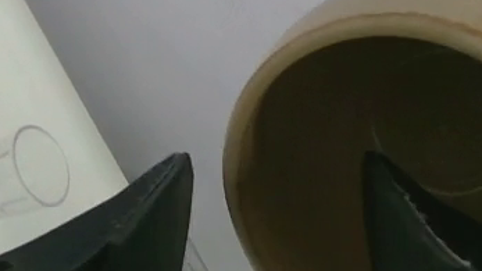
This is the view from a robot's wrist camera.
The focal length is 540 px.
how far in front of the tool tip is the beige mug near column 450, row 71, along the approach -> Approx. 30 mm.
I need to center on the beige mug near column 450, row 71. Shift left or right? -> Right.
